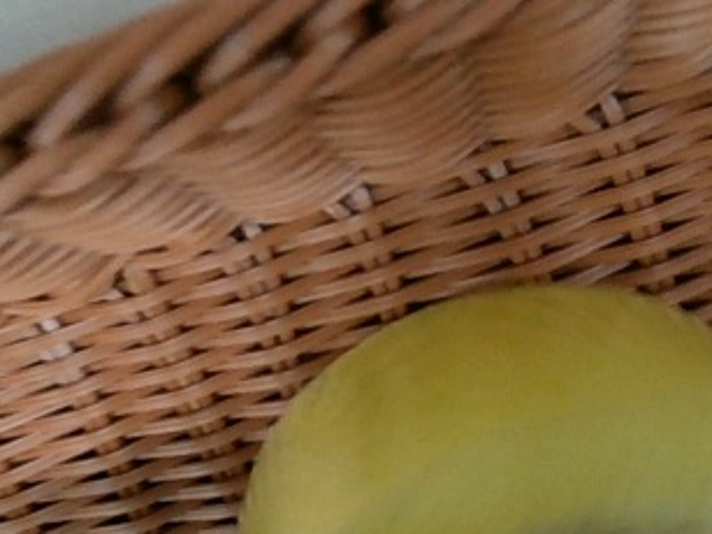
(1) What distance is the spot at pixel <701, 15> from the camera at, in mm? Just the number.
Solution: 137
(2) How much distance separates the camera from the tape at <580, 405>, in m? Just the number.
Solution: 0.127
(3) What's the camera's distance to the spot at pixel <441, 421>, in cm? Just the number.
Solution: 13.0
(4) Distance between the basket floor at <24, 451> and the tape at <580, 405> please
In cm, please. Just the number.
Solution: 11.1
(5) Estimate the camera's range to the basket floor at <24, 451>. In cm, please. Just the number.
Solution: 17.7
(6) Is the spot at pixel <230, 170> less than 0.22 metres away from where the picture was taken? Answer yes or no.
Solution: Yes.
